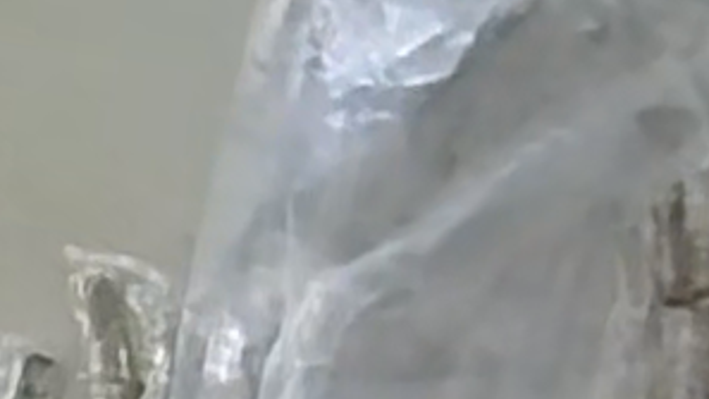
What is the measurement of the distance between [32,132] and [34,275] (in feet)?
0.16

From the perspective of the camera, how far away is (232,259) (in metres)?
0.51

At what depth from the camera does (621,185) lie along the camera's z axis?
1.667 ft

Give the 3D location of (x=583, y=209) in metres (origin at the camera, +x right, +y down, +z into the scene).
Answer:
(0.070, 0.003, 0.508)

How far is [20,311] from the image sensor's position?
538 mm

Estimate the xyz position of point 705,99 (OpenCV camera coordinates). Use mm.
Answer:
(108, -31, 508)

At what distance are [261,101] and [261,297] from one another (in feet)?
0.20

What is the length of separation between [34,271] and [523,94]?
0.553 ft

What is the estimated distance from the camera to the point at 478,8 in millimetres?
491

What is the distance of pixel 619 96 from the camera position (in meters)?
0.51

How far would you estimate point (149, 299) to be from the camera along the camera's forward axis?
20.89 inches

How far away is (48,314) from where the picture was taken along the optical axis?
0.54m

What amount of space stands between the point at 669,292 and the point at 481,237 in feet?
0.20

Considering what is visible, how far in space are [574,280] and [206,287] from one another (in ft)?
0.37

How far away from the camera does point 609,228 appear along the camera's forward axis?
1.664 feet

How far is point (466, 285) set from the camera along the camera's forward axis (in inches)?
19.90

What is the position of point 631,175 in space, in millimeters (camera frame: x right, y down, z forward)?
(85, -7, 508)
